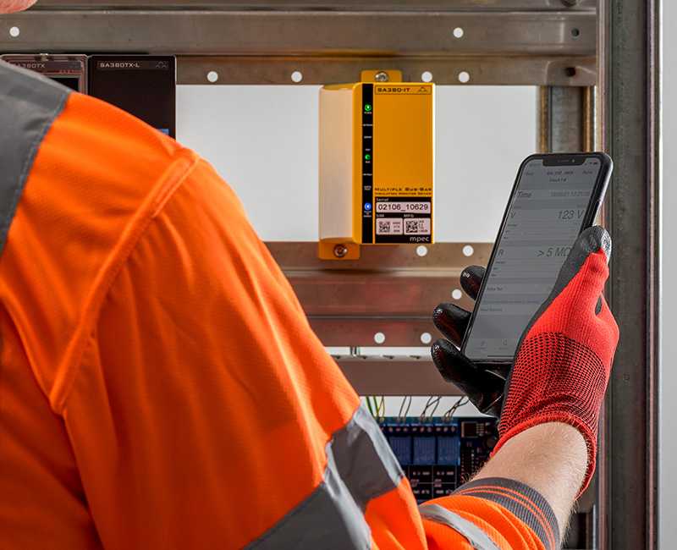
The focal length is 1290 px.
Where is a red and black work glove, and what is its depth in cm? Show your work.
Pixel: (546, 351)
Endpoints: (495, 450), (609, 237)
Apparent span = √((609 − 495)² + (450 − 237)²) = 242 px
Real span ≈ 14.7 cm
Distance = focal length × real span ÷ apparent span = 1290 × 14.7 ÷ 242 = 78.4 cm
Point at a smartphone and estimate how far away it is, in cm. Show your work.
Pixel: (534, 247)
Endpoints: (476, 360), (580, 154)
Apparent span = √((580 − 476)² + (360 − 154)²) = 231 px
Real span ≈ 16.0 cm
Distance = focal length × real span ÷ apparent span = 1290 × 16.0 ÷ 231 = 89.4 cm
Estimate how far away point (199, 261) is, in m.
0.50
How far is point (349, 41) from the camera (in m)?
1.02
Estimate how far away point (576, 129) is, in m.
1.07
